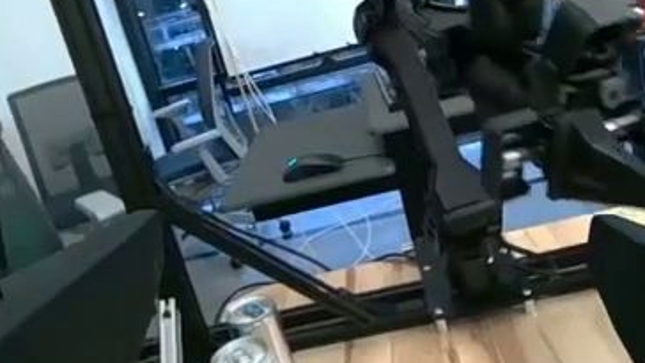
**Question:** How far from the camera would you say point (536, 160) is?
(A) 36 centimetres (B) 16 centimetres (C) 3 centimetres (D) 7 centimetres
**Answer:** A

**Question:** Report the depth value at point (126, 271).
(A) 19 centimetres (B) 40 centimetres (C) 82 centimetres (D) 9 centimetres
**Answer:** D

**Question:** What's the distance to point (243, 128) from the camera position?
(A) 1199 centimetres (B) 787 centimetres (C) 339 centimetres (D) 516 centimetres
**Answer:** C

**Question:** What's the camera's distance to point (603, 271)?
(A) 19 centimetres (B) 36 centimetres (C) 5 centimetres (D) 10 centimetres
**Answer:** D

**Question:** Tell me the distance from the viewpoint to point (254, 305).
(A) 42 centimetres (B) 60 centimetres
**Answer:** B

**Question:** Depth to point (612, 225), please.
(A) 4 centimetres (B) 3 centimetres (C) 7 centimetres (D) 10 centimetres
**Answer:** D

